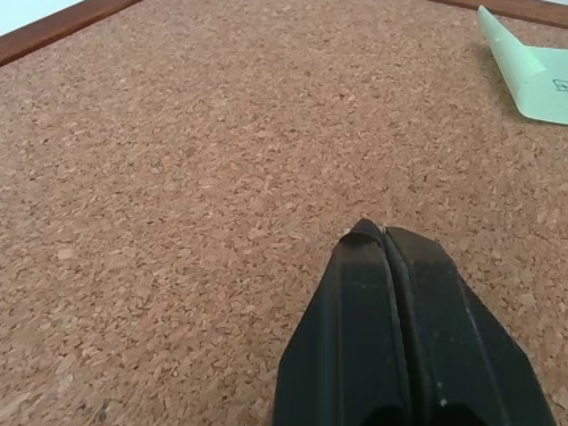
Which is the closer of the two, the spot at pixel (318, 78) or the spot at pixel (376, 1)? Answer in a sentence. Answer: Between the spot at pixel (318, 78) and the spot at pixel (376, 1), the one more in the foreground is the spot at pixel (318, 78).
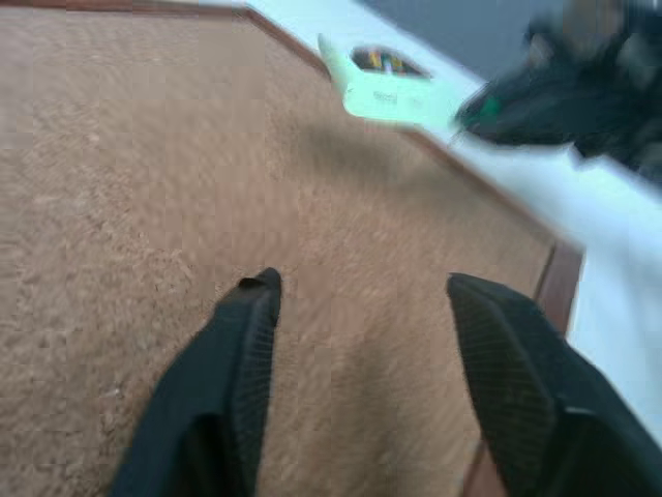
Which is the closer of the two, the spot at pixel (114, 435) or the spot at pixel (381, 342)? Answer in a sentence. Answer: Between the spot at pixel (114, 435) and the spot at pixel (381, 342), the one more in the foreground is the spot at pixel (114, 435).
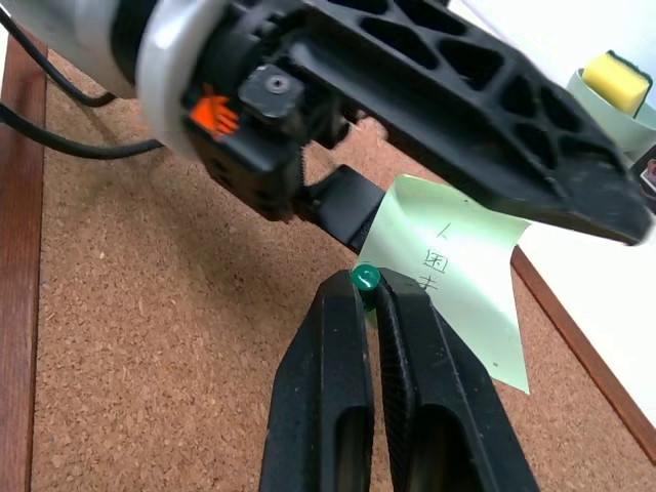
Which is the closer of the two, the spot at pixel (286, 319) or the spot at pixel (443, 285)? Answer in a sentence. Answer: Between the spot at pixel (286, 319) and the spot at pixel (443, 285), the one more in the foreground is the spot at pixel (443, 285).
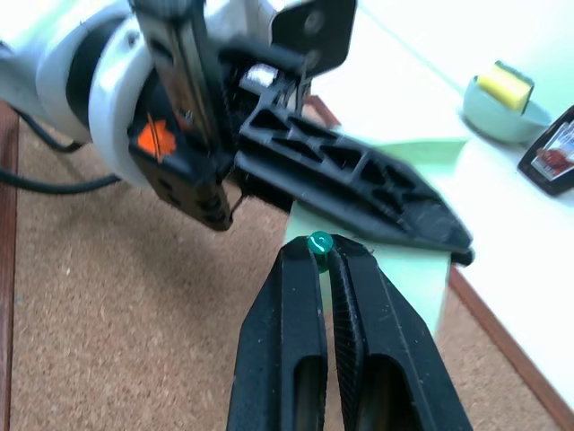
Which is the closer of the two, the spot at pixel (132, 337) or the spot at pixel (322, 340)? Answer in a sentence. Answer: Between the spot at pixel (132, 337) and the spot at pixel (322, 340), the one more in the foreground is the spot at pixel (322, 340).
